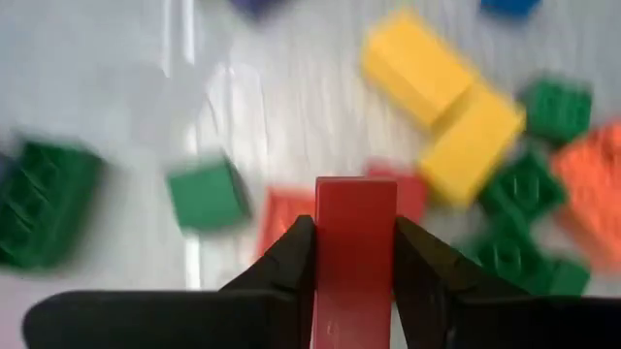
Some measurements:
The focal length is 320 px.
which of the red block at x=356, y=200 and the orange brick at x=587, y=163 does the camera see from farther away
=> the orange brick
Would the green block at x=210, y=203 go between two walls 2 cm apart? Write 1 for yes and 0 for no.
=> 0
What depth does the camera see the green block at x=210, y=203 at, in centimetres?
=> about 14.5 cm
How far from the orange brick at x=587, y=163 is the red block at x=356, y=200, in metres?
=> about 0.151 m
